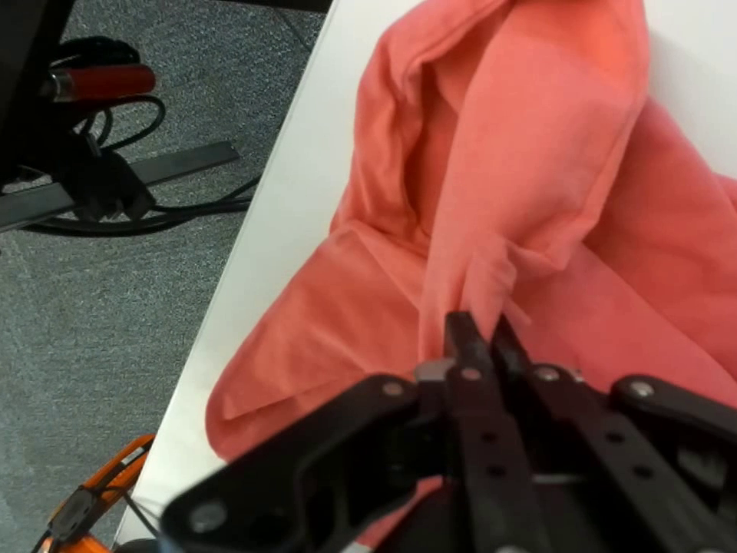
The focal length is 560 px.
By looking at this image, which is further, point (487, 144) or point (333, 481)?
point (487, 144)

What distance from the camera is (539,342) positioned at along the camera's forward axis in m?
0.219

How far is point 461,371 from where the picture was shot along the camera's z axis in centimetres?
12.8

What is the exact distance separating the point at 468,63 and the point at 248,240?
15.0 cm

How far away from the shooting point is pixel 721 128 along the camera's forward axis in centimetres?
20.7

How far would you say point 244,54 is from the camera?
1.103 meters

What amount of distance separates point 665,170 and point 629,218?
0.072ft

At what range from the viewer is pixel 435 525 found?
86 mm

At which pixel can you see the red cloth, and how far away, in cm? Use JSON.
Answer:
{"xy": [536, 153], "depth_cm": 17.4}

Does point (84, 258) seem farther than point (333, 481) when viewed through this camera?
Yes

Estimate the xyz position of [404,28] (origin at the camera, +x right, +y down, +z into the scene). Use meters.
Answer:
(0.014, -0.097, 0.220)

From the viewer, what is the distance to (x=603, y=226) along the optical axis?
0.743 feet

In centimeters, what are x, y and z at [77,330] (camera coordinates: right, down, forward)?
(-80.5, 15.0, 156.1)

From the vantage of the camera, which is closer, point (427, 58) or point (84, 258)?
point (427, 58)

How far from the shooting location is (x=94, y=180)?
350 mm

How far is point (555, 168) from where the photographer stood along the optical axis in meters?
0.174

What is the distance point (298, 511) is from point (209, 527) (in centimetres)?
1.4

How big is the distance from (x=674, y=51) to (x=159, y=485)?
0.415 meters

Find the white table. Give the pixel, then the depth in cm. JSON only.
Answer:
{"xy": [275, 253], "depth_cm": 30.5}
